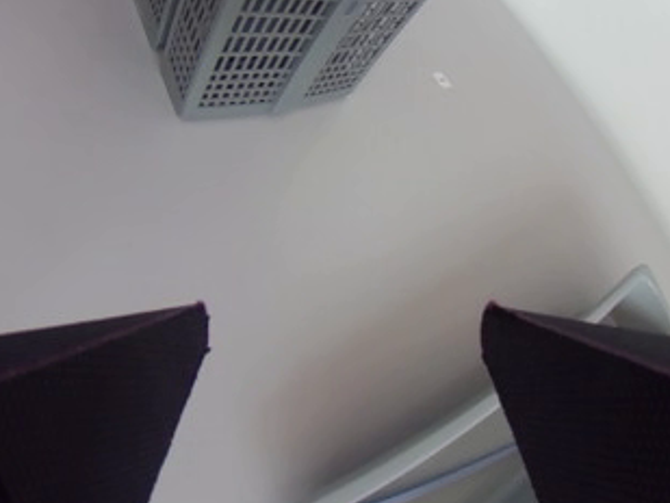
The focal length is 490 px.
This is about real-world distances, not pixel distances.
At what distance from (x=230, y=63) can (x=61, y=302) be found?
156mm

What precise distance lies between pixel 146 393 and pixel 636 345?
0.08 metres

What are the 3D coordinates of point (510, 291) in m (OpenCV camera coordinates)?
(0.134, 0.033, 0.363)

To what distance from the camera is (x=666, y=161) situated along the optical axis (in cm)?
53.5

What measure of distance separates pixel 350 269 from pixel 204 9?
0.17 meters

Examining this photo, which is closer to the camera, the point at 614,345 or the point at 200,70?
the point at 614,345

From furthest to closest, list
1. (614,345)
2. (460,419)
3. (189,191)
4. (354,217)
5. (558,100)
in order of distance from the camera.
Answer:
(558,100), (354,217), (189,191), (460,419), (614,345)

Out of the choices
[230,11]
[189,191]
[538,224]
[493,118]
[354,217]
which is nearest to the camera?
[230,11]

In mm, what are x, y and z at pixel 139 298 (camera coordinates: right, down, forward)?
(-99, 26, 237)

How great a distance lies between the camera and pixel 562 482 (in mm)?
73

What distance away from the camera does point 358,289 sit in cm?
30.1

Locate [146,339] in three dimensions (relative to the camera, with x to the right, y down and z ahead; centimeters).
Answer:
(-3.2, 1.6, 8.0)

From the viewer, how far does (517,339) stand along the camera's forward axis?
0.09m

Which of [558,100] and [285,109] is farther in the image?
[558,100]

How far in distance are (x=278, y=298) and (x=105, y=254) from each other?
98 millimetres

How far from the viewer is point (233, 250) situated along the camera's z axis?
0.898 feet

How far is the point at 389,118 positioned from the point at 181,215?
0.20 metres

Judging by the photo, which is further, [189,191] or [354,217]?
[354,217]

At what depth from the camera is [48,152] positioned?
241 mm

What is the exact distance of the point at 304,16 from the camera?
0.789ft

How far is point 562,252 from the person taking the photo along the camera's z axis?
0.42m

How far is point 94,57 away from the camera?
0.913 feet

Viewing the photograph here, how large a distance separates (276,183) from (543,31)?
20.43 inches
